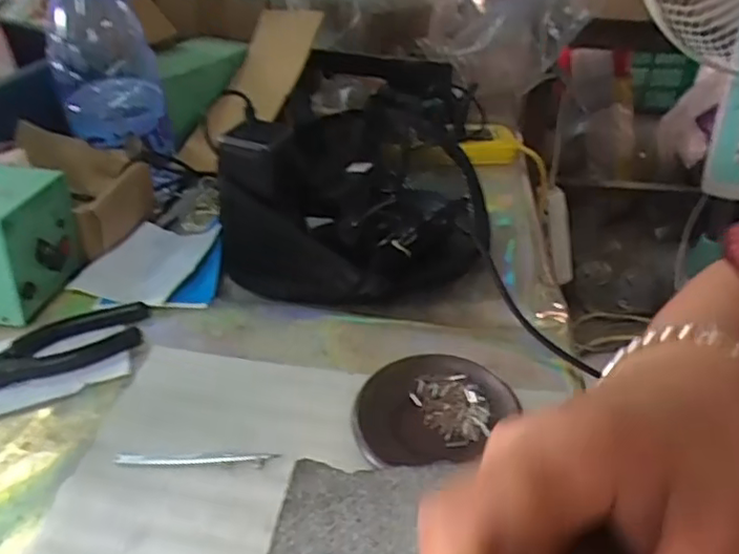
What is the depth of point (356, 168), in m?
0.59
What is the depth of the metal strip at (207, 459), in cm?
43.2
